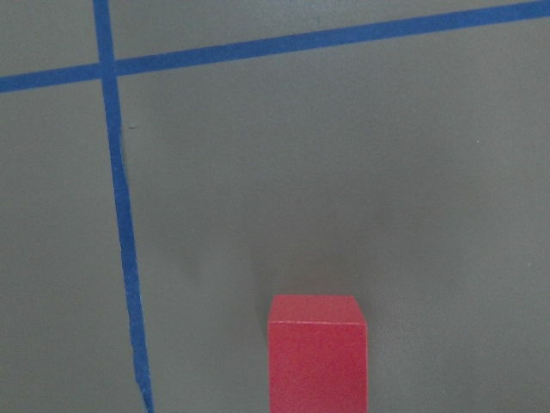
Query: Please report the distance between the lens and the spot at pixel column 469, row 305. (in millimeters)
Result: 246
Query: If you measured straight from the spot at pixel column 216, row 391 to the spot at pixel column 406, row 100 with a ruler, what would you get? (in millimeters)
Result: 220
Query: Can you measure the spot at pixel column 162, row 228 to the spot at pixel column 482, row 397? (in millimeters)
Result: 228
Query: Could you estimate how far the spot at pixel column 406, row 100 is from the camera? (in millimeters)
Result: 242
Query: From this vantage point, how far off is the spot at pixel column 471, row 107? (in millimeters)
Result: 241
